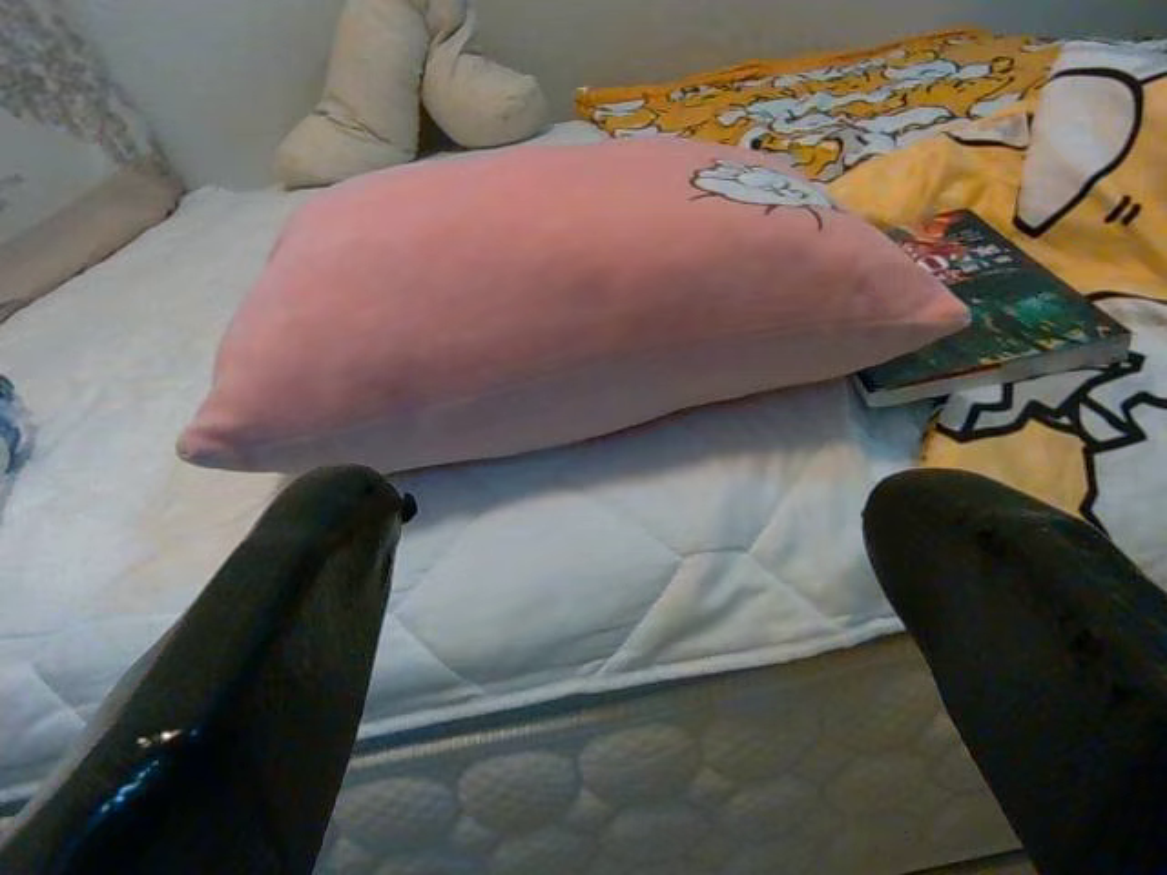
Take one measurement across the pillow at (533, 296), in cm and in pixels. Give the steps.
True span: about 31.8 cm
Edges: (221, 349), (885, 238)
Span in pixels = sqrt((885 - 221)^2 + (349 - 238)^2) = 673 px
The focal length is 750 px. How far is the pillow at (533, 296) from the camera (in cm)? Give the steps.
Distance from the camera = focal length * true span / span in pixels = 750 * 31.8 / 673 = 35.4 cm
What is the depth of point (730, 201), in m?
0.36
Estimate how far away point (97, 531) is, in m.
0.43
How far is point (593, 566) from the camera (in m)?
0.35
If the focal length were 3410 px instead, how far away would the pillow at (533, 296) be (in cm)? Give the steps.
Distance from the camera = focal length * true span / span in pixels = 3410 * 31.8 / 673 = 161.1 cm
